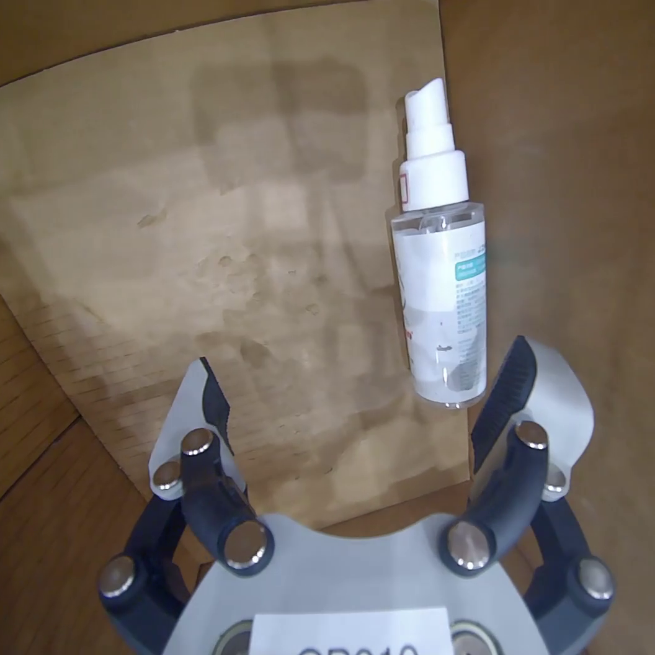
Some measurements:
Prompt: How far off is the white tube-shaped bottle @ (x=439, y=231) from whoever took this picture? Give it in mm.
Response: 122 mm

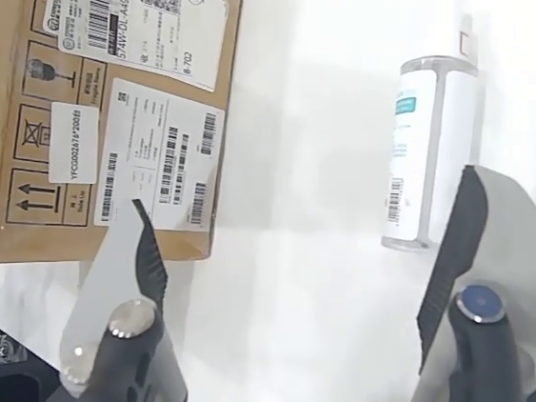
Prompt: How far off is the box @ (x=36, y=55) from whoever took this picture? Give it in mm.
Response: 268 mm

